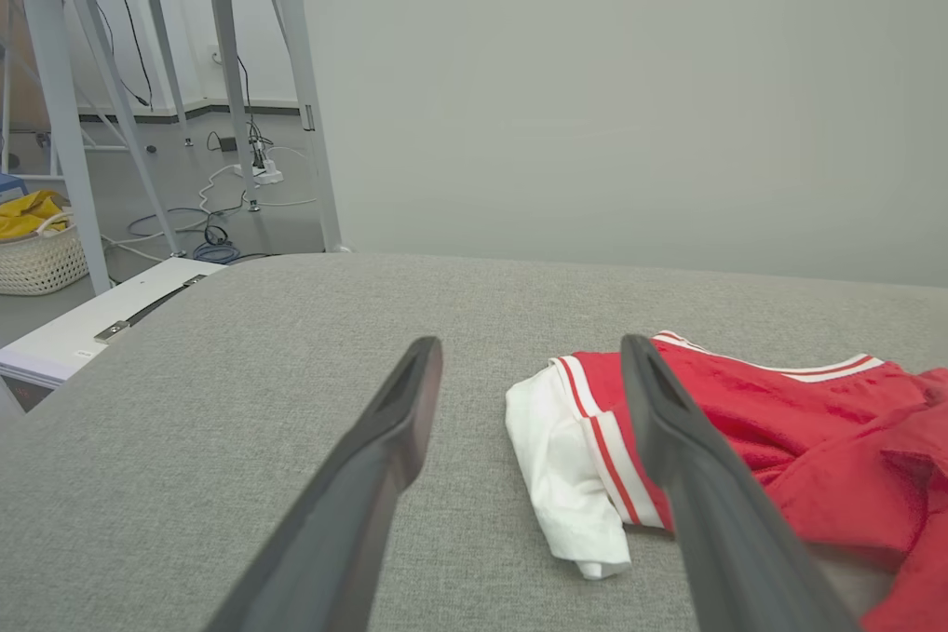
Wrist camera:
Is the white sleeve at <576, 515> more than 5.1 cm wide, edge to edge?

no

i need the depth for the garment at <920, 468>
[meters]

0.201 m

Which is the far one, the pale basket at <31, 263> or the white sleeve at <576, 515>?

the pale basket

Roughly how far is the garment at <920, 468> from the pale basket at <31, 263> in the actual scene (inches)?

58.9 in

